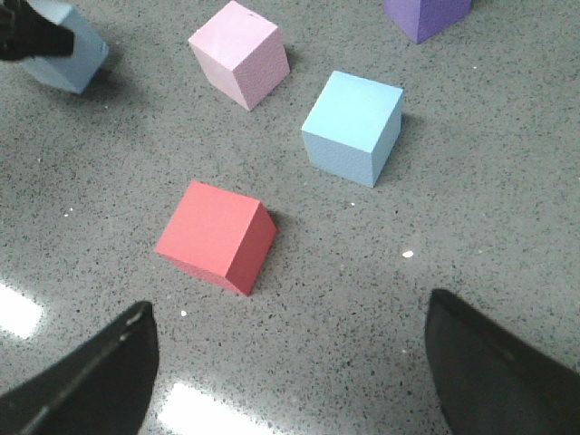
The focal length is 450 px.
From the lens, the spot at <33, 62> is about 17 in away.
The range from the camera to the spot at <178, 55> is 19 in.
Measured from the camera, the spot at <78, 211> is 17 in away.
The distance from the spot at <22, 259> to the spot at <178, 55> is 10 in.
